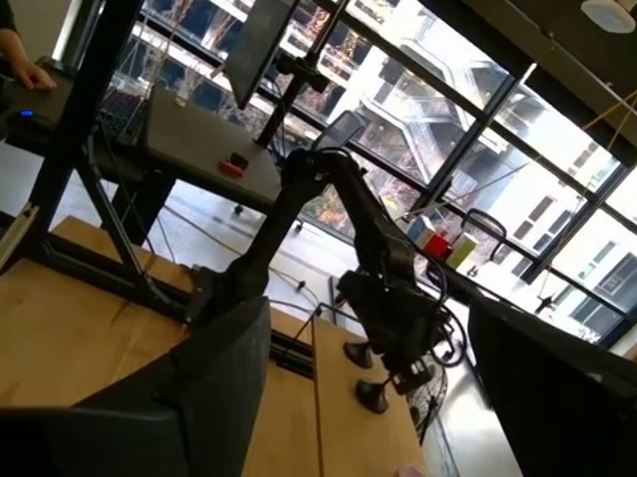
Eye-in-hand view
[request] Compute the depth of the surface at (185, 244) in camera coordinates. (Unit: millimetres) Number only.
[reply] 2732
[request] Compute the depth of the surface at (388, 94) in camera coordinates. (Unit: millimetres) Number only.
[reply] 3730
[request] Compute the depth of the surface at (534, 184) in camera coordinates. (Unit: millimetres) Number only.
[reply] 4178
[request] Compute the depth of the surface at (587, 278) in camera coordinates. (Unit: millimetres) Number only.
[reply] 4717
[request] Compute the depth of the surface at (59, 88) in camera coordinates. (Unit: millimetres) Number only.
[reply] 1264
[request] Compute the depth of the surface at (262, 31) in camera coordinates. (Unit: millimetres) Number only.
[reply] 1220
